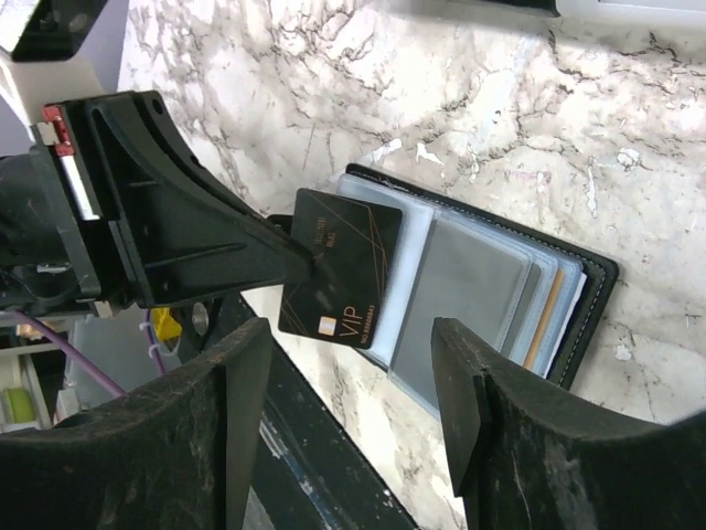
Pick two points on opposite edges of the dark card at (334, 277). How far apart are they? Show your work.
Physical size: about 8.0 cm
Endpoints: (321, 339), (351, 199)
Size in the image = sqrt((351 - 321)^2 + (339 - 199)^2) = 143 px
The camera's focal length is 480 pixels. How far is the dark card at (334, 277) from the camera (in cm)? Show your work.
Depth = focal length * physical size / size in the image = 480 * 8.0 / 143 = 26.9 cm
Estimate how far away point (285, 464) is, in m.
0.35
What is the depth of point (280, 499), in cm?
36.0
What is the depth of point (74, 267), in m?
0.22
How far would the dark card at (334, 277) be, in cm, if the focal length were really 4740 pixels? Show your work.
Depth = focal length * physical size / size in the image = 4740 * 8.0 / 143 = 265.2 cm
